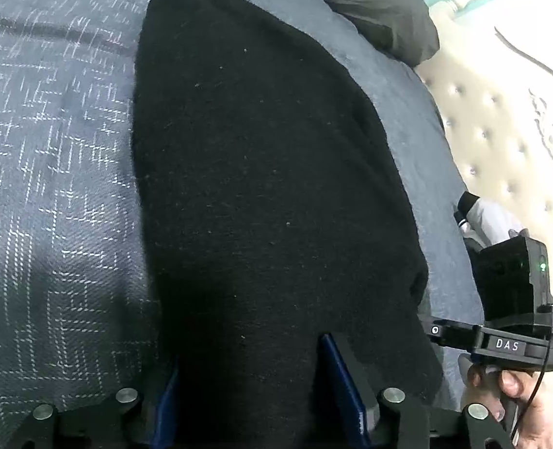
Q1. How far off is the black fleecy garment at x=257, y=168 from whoever took this picture?
A1. The black fleecy garment at x=257, y=168 sits about 125 mm away.

Q2. Find the depth of the cream tufted headboard at x=490, y=131.
A2. I'd estimate 766 mm.

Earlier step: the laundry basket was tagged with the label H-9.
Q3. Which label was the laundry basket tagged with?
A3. Label H-9

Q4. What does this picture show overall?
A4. A wrist or gripper camera looks down at a dark piece of fabric lying on a blue-grey quilted bed cover, with a hand and a black device at the right edge.

Q5. camera to the point at x=206, y=76 distance pls
A5. Depth: 136 mm.

Q6. which is nearer, the point at x=208, y=363 or the point at x=461, y=341
A6. Looks like the point at x=208, y=363.

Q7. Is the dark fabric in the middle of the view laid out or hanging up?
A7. It is laid out on the bed cover.

